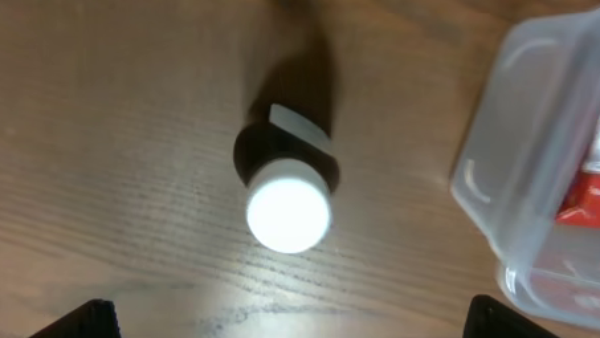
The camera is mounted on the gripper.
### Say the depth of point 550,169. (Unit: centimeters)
Point 550,169 sits about 16.5 cm away.

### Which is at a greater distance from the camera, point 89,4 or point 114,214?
Point 114,214 is farther.

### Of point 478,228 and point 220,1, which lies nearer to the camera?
Point 220,1 is nearer the lens.

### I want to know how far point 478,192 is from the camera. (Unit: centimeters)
Maybe 27.0 cm.

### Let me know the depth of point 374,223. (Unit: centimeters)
27.4 cm, roughly.

